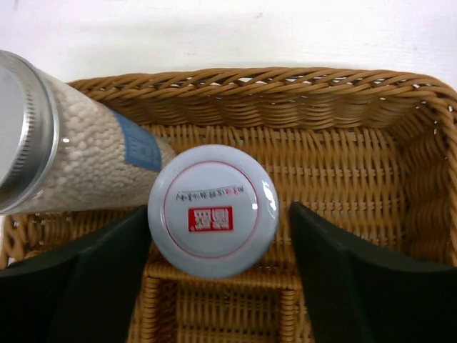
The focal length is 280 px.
Where in the image can you see a white blue-labelled shaker? Not visible? Then just say "null".
Answer:
x=79, y=164
Is the wicker tray at x=285, y=81 beyond where the jaws end up after a 0.03 m advance along their pointing direction? Yes or no? Not visible? Then just say "null".
Answer:
yes
